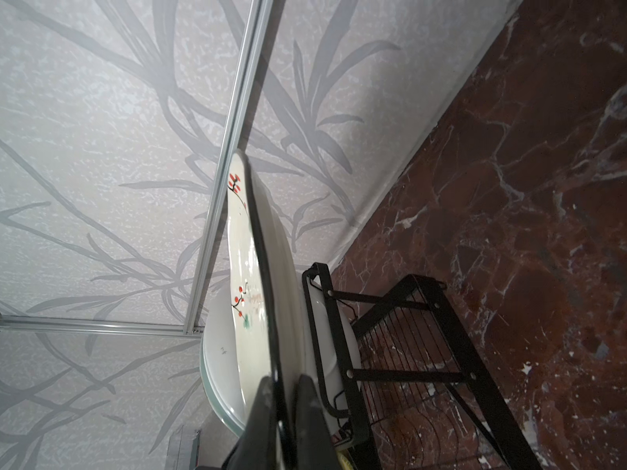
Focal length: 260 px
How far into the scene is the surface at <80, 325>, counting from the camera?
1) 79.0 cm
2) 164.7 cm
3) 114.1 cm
1)
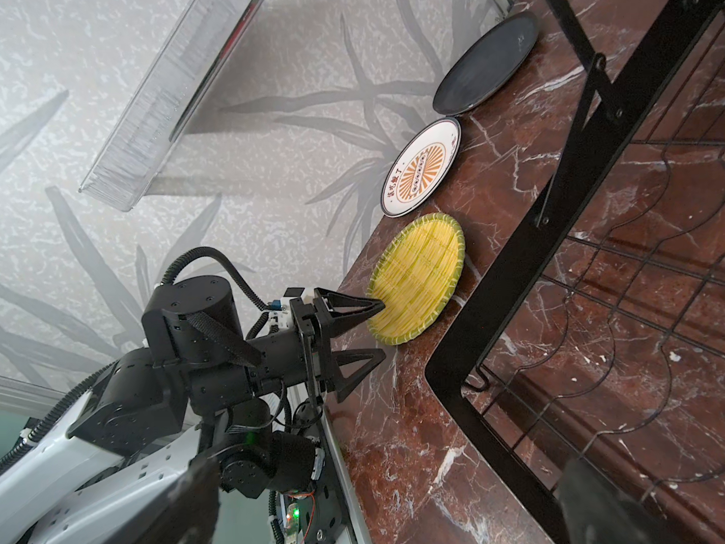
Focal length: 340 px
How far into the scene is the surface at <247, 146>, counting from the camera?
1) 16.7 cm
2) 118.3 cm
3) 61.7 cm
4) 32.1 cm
3)
